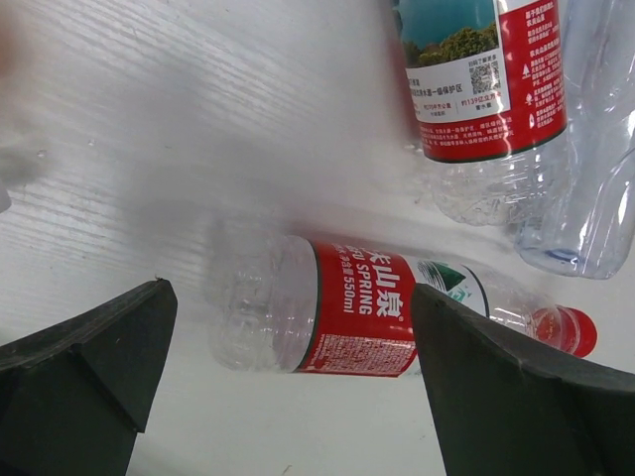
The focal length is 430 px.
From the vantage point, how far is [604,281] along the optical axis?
12.28 inches

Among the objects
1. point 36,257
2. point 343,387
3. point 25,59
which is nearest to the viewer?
point 25,59

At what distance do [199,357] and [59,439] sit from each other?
0.159 metres

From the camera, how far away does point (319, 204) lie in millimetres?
227

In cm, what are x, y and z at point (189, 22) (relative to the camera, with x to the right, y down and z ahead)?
(-5.5, -9.2, 18.2)

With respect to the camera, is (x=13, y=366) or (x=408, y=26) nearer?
(x=13, y=366)

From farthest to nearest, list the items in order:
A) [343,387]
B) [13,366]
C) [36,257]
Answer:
[343,387], [36,257], [13,366]

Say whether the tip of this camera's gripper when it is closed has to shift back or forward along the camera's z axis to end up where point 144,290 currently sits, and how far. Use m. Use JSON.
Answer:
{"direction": "back", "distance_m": 0.021}

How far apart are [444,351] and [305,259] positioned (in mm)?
85

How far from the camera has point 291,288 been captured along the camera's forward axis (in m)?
0.176

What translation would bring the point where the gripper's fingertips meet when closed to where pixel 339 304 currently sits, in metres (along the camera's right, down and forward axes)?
(0.019, 0.010, 0.032)

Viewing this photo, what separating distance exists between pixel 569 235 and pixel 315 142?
147 mm

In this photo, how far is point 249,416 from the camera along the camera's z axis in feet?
0.846

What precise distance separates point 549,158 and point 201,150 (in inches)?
6.04

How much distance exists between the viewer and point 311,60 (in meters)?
0.203

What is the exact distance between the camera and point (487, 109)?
17.4 cm

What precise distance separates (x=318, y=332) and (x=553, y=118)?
5.14 inches

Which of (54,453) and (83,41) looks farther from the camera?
(83,41)

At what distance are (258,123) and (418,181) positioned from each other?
0.094 meters

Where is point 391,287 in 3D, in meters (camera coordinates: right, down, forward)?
(0.033, 0.022, 0.194)

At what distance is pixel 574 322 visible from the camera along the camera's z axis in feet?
0.852

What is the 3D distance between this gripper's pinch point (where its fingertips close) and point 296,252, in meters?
0.040

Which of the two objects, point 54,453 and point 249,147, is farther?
point 249,147

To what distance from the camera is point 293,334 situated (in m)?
0.176

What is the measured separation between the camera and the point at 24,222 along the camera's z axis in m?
0.187

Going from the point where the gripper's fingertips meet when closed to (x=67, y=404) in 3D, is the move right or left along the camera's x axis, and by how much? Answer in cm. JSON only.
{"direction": "left", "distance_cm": 4.0}

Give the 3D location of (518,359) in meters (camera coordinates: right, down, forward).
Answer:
(0.037, 0.023, 0.081)
